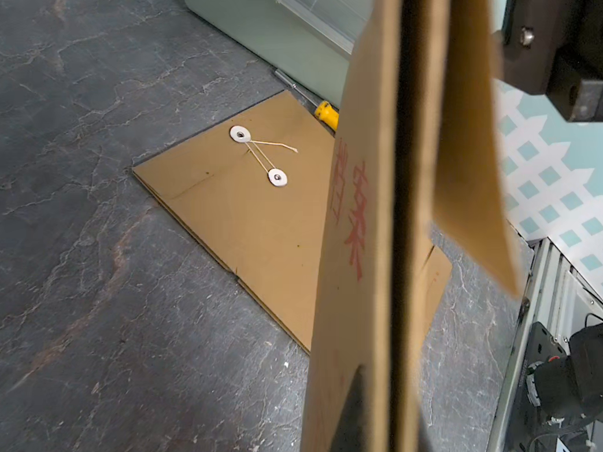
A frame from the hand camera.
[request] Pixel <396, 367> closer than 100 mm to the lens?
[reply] Yep.
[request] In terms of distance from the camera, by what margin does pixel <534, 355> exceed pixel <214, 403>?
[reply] About 172 mm.
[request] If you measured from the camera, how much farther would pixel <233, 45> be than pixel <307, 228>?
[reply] About 79 mm.
